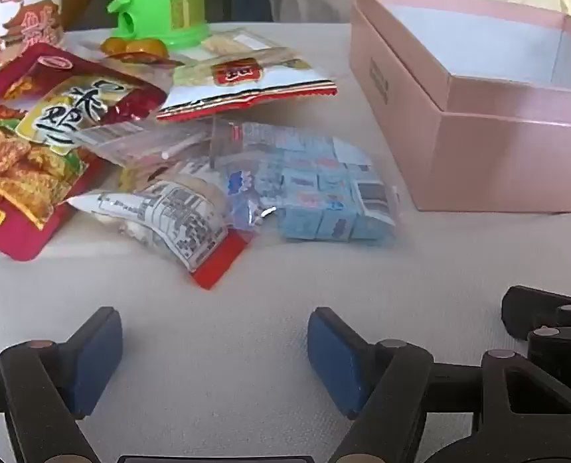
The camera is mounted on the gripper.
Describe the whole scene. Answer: A black gripper with two blue-padded fingers is held over a pale tabletop. Several colorful packaged items are piled toward the left and center, with a bright green object behind them. A pink box with a pale interior stands at the upper right.
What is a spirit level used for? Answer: It is used to check whether a surface is perfectly horizontal or vertical.
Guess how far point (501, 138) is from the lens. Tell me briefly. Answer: I'd say 20.7 cm.
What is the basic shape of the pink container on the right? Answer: A rectangular box
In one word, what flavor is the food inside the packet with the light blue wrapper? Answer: Unknown; the photo can't show flavor.
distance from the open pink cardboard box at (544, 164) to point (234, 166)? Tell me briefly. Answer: Somewhere around 14.9 cm.
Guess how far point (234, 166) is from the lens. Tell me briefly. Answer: Depth: 21.1 cm.
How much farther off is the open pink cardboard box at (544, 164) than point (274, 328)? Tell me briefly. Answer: Approximately 4.8 cm.
